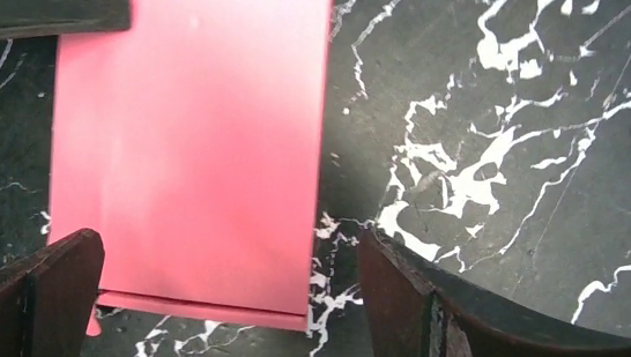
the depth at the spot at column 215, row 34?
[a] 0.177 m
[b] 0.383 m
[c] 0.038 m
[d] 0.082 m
a
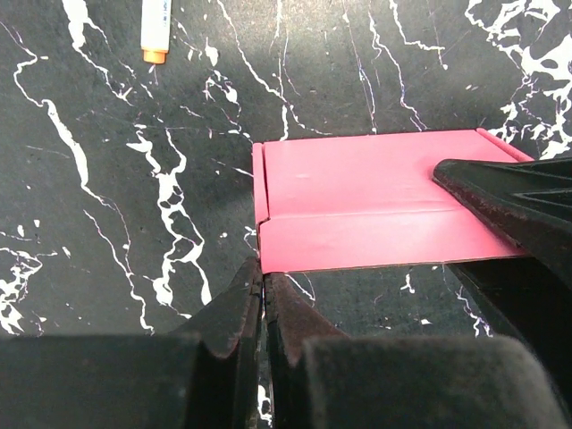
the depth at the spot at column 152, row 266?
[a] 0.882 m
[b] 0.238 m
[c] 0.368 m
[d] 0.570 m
b
